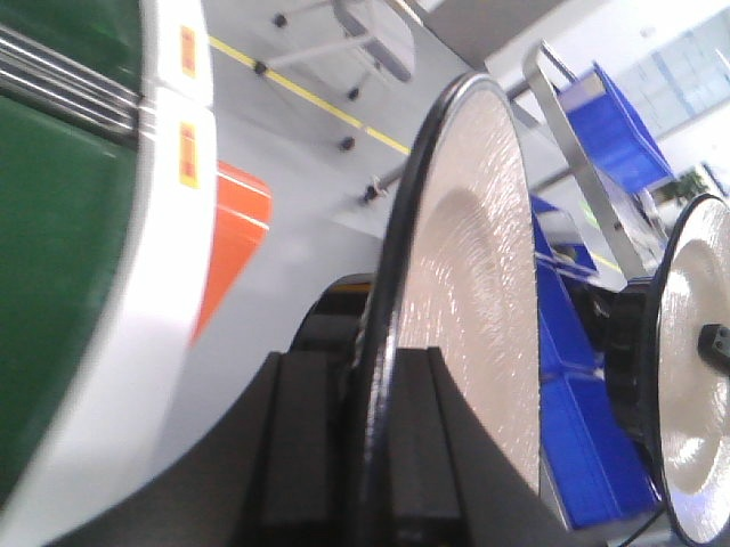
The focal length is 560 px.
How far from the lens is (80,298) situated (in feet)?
1.428

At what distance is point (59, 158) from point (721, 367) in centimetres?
55.5

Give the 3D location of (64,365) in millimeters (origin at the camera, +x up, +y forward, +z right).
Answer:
(-83, 405, -206)

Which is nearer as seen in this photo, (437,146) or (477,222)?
(437,146)

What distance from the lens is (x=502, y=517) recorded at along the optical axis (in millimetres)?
68

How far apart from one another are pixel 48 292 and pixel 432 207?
0.359 metres

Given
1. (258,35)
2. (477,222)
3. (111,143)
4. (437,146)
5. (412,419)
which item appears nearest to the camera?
(412,419)

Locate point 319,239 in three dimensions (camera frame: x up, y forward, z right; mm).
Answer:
(39, 2128, -120)

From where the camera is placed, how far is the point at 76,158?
0.494m

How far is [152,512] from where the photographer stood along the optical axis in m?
0.065

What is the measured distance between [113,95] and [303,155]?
178.0 centimetres

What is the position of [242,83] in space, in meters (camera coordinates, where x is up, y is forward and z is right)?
(0.662, 2.231, -0.433)

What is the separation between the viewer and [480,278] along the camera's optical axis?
204 millimetres

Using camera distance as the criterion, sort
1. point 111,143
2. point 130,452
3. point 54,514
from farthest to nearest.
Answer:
1. point 111,143
2. point 130,452
3. point 54,514

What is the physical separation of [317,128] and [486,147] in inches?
94.41

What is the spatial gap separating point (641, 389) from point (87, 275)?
41.4cm

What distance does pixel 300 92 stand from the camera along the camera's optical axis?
254.9 centimetres

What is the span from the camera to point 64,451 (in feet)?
1.240

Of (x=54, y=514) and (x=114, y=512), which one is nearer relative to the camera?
(x=114, y=512)

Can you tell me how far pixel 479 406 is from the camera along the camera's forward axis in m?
0.208

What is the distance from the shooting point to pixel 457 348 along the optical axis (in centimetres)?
19.4

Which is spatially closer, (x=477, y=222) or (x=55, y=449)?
(x=477, y=222)

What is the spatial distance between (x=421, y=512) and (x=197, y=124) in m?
0.596
